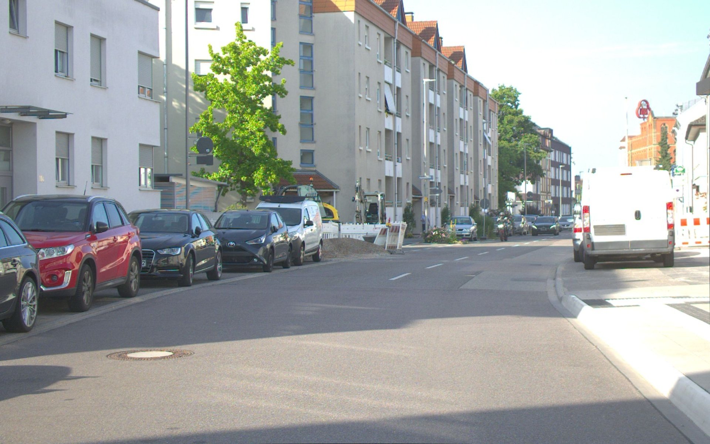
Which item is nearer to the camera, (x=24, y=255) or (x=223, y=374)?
(x=223, y=374)

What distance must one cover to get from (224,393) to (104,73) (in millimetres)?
25770

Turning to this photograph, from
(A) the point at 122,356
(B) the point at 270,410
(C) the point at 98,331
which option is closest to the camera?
(B) the point at 270,410

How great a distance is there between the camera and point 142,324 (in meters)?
15.8

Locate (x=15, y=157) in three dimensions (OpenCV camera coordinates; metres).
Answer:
(-8.16, -1.44, 30.65)

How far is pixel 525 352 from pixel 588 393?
2.80 m

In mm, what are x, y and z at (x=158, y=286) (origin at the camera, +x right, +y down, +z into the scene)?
(-3510, 1244, 22916)

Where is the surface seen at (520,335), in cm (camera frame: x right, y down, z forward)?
(192, 134, 1452)

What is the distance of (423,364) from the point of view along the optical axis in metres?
11.7

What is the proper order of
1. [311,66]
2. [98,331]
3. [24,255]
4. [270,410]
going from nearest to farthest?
[270,410] < [24,255] < [98,331] < [311,66]

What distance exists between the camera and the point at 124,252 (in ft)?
61.5

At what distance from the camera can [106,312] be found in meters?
17.6

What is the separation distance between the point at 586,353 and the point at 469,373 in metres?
2.18

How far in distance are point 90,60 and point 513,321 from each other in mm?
19754

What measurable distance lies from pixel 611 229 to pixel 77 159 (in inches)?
539

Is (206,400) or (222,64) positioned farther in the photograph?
(222,64)

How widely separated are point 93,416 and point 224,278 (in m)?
16.7

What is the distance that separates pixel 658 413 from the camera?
927 centimetres

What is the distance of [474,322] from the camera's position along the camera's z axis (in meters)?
16.1

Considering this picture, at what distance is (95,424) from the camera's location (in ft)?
28.4

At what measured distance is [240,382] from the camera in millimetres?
10428

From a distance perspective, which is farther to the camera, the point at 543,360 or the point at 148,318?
the point at 148,318

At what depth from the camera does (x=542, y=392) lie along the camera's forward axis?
33.0 ft
